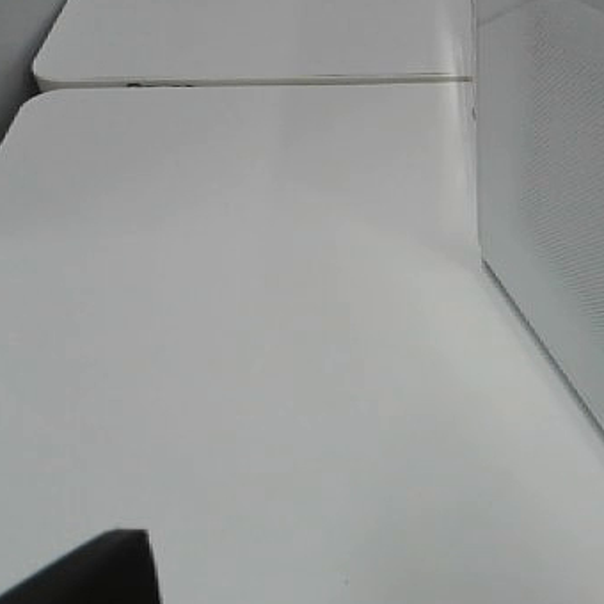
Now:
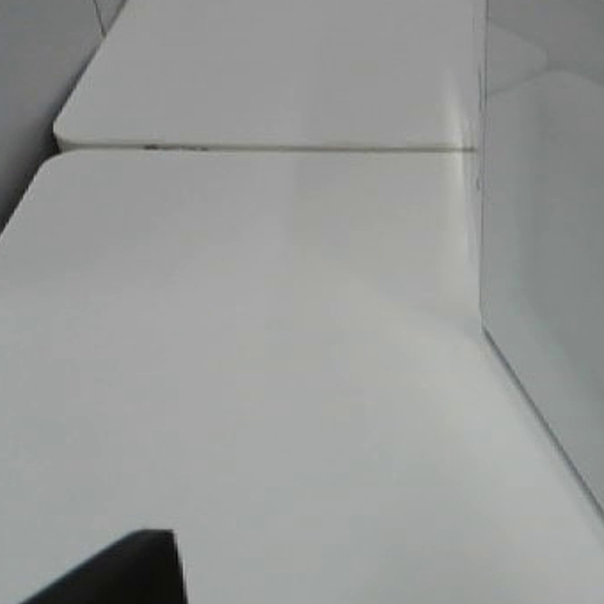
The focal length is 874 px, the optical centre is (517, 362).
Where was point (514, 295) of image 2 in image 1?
[513, 221]
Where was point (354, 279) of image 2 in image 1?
[348, 214]
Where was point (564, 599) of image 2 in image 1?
[572, 530]
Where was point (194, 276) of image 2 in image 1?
[182, 215]
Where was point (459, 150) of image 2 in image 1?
[453, 79]
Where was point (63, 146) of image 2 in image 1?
[42, 86]
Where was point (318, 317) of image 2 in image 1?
[312, 253]
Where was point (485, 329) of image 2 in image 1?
[485, 261]
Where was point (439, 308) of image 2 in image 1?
[437, 241]
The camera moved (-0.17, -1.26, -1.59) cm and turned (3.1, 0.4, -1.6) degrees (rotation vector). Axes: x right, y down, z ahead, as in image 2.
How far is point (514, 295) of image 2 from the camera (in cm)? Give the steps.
In image 1: (513, 221)
Lens distortion: small
Corrected for the turn = (513, 221) rotated by (-3.1, -0.4, 1.6) degrees = (510, 269)
Disparity in y = 269 − 295 = -26 px
Pixels from centre = 269 − 362 = -93 px
Depth = (focal length × move down − pixels from centre × move ahead) ÷ disparity = (874 × (-1.26) − (-93) × (-1.59)) ÷ (-26) = (-1101.24 − 147.87) ÷ (-26) = -1249.11 ÷ (-26) = 48.0 cm
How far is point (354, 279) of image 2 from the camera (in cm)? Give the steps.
In image 1: (348, 214)
Lens distortion: small
Corrected for the turn = (348, 214) rotated by (-3.1, -0.4, 1.6) degrees = (347, 257)
Disparity in y = 257 − 279 = -22 px
Pixels from centre = 257 − 362 = -105 px
Depth = (focal length × move down − pixels from centre × move ahead) ÷ disparity = (874 × (-1.26) − (-105) × (-1.59)) ÷ (-22) = (-1101.24 − 166.95) ÷ (-22) = -1268.19 ÷ (-22) = 57.6 cm
